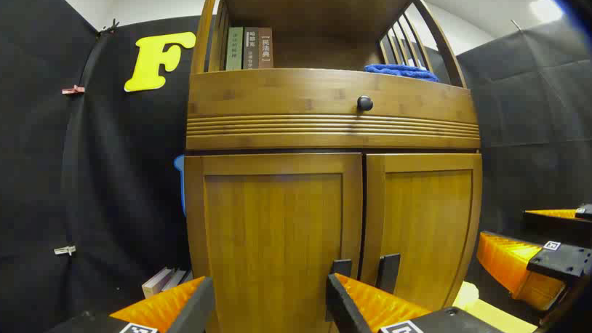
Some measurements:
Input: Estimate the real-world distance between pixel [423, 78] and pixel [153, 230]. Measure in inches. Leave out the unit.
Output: 38.6
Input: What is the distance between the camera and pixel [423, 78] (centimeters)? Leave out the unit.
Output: 43.1
